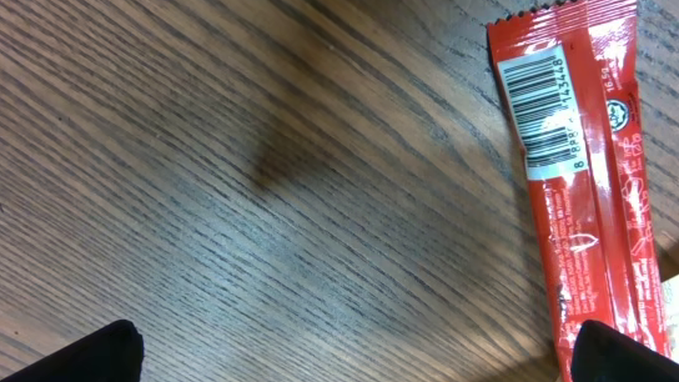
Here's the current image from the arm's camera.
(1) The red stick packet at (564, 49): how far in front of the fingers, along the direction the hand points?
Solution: Around 38 mm.
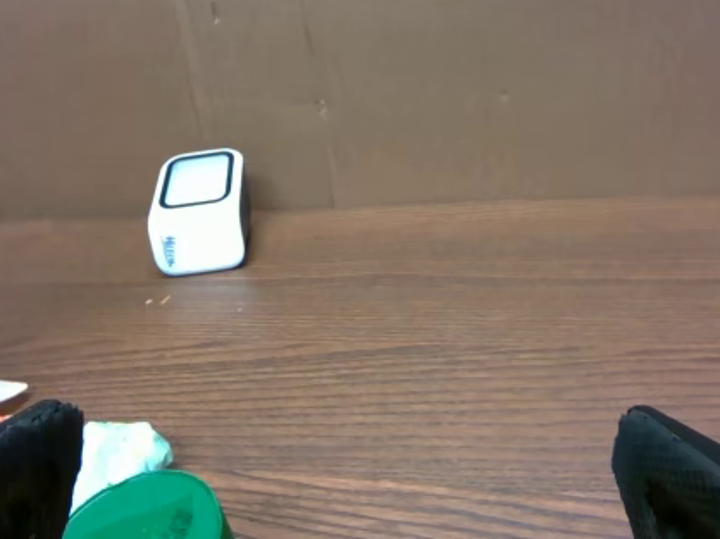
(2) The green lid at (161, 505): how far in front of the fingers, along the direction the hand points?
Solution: Around 74 mm.
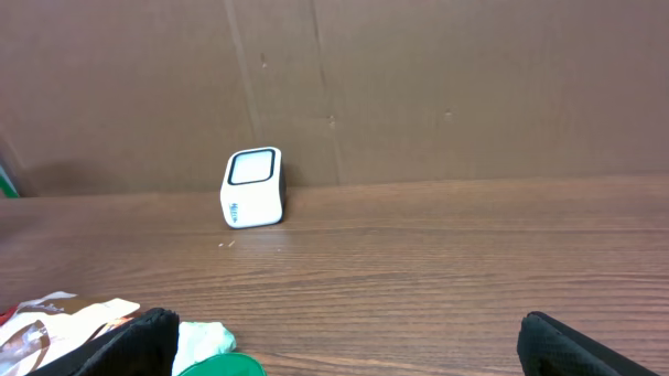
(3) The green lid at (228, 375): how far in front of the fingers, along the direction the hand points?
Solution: Around 74 mm.
